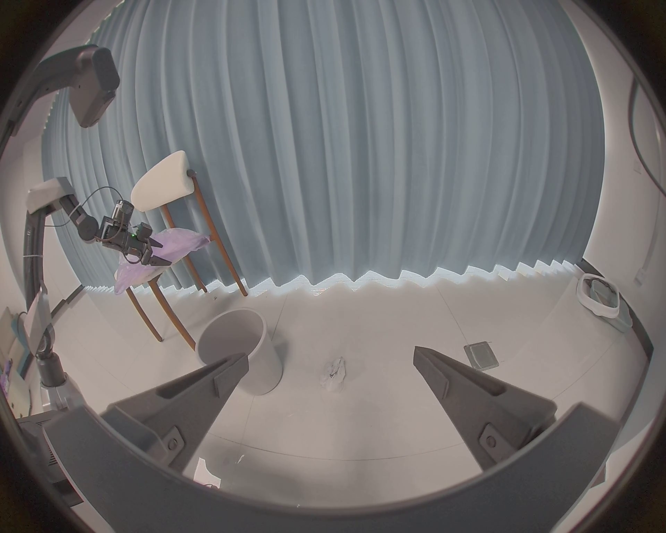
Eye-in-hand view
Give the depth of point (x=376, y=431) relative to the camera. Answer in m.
About 0.395 meters
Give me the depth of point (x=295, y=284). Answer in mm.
About 1038 millimeters
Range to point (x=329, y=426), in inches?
About 16.5 inches
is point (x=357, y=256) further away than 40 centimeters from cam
Yes
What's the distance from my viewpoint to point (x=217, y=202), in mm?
About 710 millimeters
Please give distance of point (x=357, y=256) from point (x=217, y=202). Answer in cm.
About 72.0 centimeters
